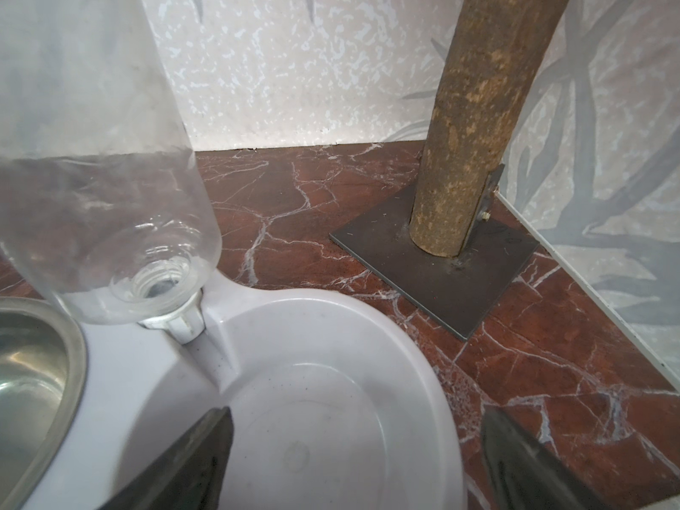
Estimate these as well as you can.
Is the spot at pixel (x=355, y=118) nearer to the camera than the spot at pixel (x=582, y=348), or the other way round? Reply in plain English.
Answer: I'd say the spot at pixel (x=582, y=348).
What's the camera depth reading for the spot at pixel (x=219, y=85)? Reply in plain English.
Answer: Depth: 378 millimetres.
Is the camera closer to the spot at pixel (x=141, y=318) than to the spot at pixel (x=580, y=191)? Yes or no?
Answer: Yes.
